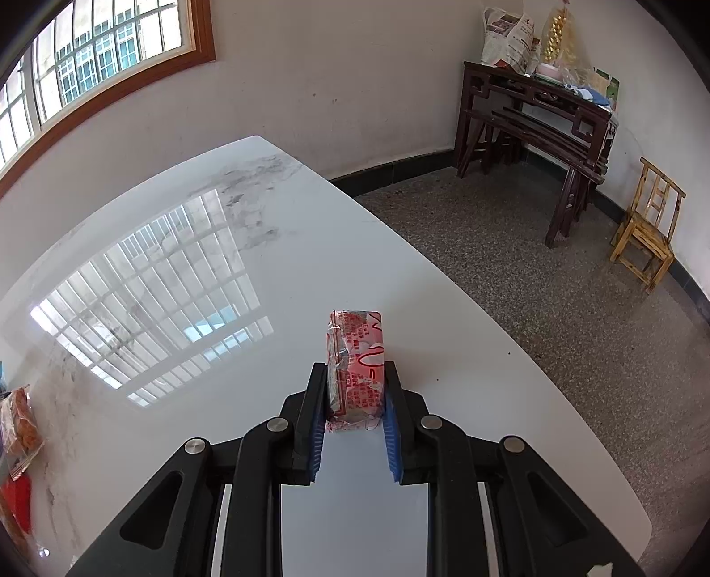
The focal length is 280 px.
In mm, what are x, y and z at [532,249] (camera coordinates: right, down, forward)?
(899, -206, 1177)

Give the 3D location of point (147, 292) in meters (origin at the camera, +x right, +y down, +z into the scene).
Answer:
(-0.165, 0.001, 0.174)

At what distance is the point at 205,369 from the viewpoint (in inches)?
5.25

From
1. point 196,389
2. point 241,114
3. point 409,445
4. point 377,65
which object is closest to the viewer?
point 409,445

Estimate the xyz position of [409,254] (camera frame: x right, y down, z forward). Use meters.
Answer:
(0.038, -0.024, 0.190)

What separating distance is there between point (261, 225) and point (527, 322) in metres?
1.011

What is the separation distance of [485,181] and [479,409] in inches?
76.71

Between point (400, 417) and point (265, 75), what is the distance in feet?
3.883

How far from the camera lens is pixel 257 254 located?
19.5cm

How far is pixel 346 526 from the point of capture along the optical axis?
0.082 m

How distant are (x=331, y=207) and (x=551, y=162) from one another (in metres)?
2.589

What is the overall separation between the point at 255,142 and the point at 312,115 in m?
0.815

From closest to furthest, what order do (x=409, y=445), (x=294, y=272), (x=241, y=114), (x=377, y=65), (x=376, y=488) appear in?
(x=409, y=445) → (x=376, y=488) → (x=294, y=272) → (x=241, y=114) → (x=377, y=65)

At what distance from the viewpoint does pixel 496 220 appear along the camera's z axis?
1.335 m

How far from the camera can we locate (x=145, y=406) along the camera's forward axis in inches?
4.51

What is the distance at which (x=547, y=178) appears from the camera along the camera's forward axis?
6.041 feet

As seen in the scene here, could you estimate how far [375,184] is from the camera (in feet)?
4.891

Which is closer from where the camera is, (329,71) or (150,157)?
(150,157)

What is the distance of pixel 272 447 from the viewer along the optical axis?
0.064m

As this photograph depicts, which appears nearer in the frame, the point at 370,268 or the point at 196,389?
the point at 196,389

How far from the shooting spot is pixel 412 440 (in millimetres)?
71

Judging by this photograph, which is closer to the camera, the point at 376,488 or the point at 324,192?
the point at 376,488

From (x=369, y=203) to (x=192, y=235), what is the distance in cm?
128.1
